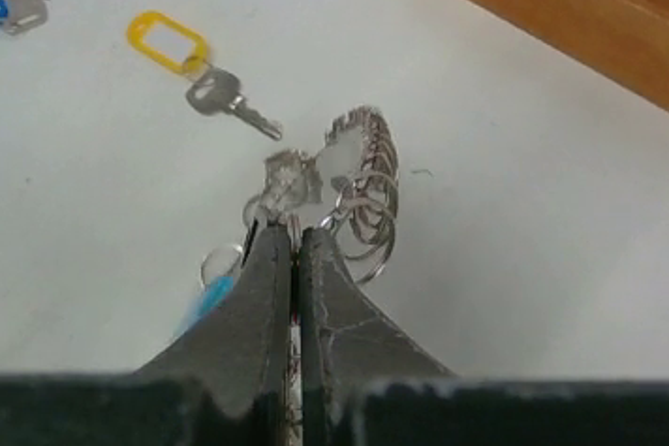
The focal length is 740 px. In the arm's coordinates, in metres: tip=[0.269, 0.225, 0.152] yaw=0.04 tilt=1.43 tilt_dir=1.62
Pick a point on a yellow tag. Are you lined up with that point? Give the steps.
Yellow tag: pixel (181, 63)
Going straight down, the gripper lands at: (331, 405)
Error right in the image ≈ -0.070 m
Error up in the image ≈ 0.163 m
Image right, in the arm's axes = (cos(yaw), sin(yaw)) = (cos(0.04), sin(0.04)) = (0.999, 0.040)
Image up, in the arm's axes = (-sin(yaw), cos(yaw)) = (-0.040, 0.999)
Move = error right × image right + error up × image up = -0.070 × (0.999, 0.040) + 0.163 × (-0.040, 0.999) = (-0.076, 0.160) m
Target = tip + move = (0.269, 0.225) + (-0.076, 0.160) = (0.193, 0.385) m
Length of the move = √((-0.076)² + 0.160²) = 0.177 m
Lined up (within 0.02 m)? 0.177 ≥ 0.02, so no
